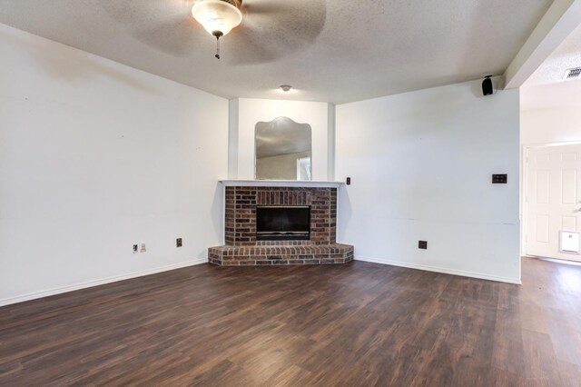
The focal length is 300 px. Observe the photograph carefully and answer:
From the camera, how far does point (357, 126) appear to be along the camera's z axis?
15.3ft

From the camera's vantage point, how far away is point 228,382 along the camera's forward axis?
1.61 meters

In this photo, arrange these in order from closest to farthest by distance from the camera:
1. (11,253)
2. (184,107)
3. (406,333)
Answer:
(406,333)
(11,253)
(184,107)

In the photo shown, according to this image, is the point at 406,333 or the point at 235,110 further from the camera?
the point at 235,110

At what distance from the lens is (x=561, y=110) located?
4652 mm

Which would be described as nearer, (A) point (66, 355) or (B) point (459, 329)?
(A) point (66, 355)

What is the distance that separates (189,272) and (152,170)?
138cm

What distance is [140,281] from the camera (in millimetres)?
3389

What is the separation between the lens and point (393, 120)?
4320 mm

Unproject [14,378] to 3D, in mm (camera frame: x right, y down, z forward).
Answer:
(-1526, 1023, 1637)

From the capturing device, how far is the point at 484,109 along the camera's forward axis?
3662mm

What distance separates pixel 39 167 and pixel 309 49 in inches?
112

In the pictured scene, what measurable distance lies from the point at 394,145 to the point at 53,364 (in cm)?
425

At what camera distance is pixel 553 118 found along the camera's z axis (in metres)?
4.71

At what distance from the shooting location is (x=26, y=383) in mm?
1593

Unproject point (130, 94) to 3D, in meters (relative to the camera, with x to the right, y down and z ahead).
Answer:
(-1.89, -1.17, 3.48)

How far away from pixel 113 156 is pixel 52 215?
2.75ft

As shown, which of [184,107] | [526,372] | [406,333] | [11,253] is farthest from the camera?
[184,107]

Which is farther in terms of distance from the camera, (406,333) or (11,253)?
(11,253)

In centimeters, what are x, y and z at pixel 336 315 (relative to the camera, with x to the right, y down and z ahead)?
(39, 104, 251)

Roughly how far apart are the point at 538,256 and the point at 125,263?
624 centimetres

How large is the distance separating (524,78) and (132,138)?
4409 mm

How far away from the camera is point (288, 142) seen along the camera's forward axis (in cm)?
466
